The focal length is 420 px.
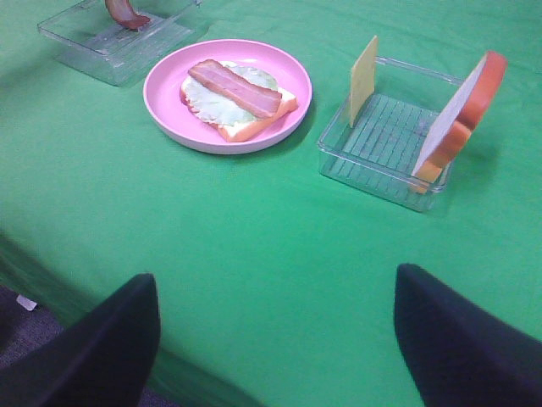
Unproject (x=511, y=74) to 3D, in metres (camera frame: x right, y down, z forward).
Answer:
(0.342, -0.162, 0.610)

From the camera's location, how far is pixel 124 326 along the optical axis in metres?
0.094

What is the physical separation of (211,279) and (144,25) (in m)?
0.455

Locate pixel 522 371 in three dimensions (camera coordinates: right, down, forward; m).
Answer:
(0.040, 0.029, 0.068)

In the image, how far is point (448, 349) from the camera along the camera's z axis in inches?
3.55

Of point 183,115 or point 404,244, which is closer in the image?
point 404,244

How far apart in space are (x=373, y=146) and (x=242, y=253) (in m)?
0.211

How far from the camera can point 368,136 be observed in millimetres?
513

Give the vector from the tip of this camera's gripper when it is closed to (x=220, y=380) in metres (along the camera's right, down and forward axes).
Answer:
(-0.040, 0.122, 0.218)

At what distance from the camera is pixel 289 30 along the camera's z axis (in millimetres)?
670

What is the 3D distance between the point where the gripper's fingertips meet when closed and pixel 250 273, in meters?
0.273

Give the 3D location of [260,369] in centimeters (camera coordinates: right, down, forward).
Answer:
(-0.8, 14.3, 33.5)

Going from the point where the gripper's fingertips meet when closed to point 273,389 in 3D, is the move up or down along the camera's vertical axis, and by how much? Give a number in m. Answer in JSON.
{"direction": "down", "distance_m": 0.123}

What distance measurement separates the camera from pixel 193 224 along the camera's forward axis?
42.1 centimetres

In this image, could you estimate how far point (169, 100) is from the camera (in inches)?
20.99

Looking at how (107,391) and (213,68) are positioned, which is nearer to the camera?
(107,391)

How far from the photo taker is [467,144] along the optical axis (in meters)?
0.510

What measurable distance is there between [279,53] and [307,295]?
1.114ft

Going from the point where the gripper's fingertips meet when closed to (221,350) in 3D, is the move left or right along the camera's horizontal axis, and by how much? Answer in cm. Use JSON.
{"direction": "left", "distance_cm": 4.1}

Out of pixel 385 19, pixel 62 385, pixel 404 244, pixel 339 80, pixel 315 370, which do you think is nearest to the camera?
pixel 62 385

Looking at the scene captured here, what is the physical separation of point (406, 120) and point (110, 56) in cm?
39.9

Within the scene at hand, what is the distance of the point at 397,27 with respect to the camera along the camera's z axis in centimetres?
68.7

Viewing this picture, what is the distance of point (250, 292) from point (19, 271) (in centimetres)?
27.4

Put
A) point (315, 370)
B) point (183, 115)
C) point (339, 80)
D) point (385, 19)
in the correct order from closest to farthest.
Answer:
point (315, 370), point (183, 115), point (339, 80), point (385, 19)

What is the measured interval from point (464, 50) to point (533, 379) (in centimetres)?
67.9

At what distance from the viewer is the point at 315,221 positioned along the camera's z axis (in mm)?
428

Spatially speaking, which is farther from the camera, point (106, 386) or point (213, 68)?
point (213, 68)
